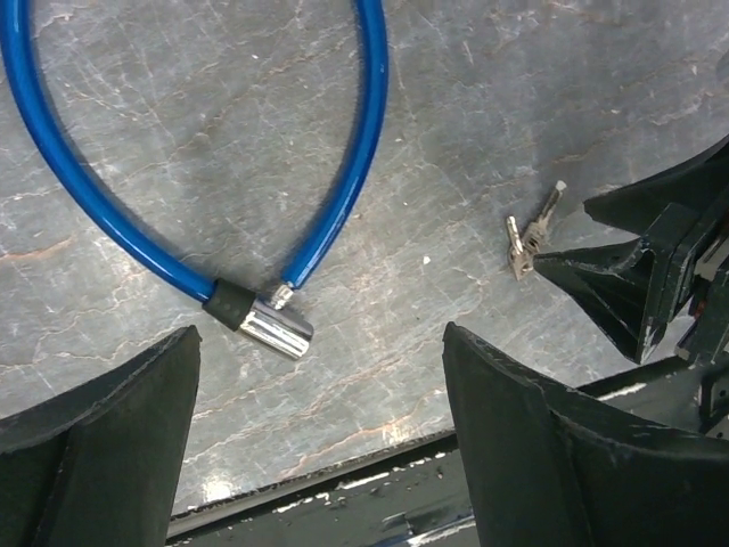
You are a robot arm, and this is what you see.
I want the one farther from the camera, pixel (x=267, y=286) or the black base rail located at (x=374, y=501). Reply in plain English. In terms of distance to the camera, between pixel (x=267, y=286) and the black base rail located at (x=374, y=501) the larger belongs to the black base rail located at (x=374, y=501).
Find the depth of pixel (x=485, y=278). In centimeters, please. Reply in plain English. Pixel (x=485, y=278) appears at a camera distance of 31.9 centimeters.
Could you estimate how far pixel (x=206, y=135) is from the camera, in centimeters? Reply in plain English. Measured from the camera, pixel (x=206, y=135) is 24.6 centimeters away.
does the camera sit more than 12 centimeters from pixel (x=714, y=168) yes
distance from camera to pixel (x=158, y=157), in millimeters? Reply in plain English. The range from the camera to pixel (x=158, y=157) is 242 millimeters.
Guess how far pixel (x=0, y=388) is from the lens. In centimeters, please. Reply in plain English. Along the camera's viewing axis, pixel (x=0, y=388) is 24.9 centimeters out.
